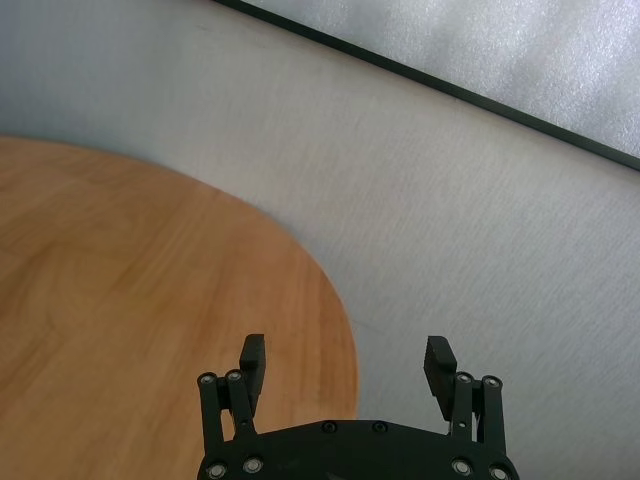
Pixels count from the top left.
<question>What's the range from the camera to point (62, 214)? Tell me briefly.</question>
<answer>Roughly 41.5 cm from the viewpoint.</answer>
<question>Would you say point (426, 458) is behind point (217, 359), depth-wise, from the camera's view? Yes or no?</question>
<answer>No.</answer>
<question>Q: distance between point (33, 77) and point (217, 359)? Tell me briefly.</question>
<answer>Somewhere around 57.3 cm.</answer>
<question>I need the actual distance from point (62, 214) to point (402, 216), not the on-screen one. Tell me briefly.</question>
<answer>About 40.5 cm.</answer>
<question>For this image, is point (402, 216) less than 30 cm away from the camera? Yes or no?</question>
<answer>No.</answer>
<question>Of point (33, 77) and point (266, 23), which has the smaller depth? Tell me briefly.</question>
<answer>Point (266, 23), I think.</answer>
